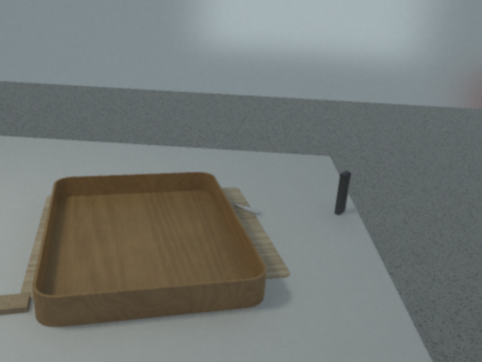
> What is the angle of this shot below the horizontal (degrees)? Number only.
23
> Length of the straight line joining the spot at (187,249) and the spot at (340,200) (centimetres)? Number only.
22.3
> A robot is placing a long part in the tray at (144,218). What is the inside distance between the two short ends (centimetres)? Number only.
26.0
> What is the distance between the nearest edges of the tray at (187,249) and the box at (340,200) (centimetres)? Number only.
14.8
